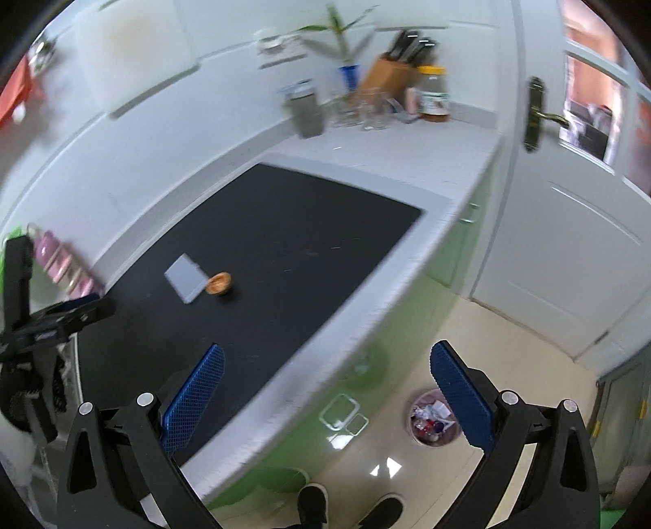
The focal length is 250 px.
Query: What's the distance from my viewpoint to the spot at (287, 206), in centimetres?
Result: 42 centimetres
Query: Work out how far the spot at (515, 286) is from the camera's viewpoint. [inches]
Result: 33 inches
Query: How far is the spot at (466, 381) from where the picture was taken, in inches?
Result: 3 inches
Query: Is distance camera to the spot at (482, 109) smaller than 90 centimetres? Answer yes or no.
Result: yes
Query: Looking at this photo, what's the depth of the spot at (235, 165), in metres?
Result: 0.58 metres
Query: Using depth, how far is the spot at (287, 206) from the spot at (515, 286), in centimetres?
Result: 98 centimetres
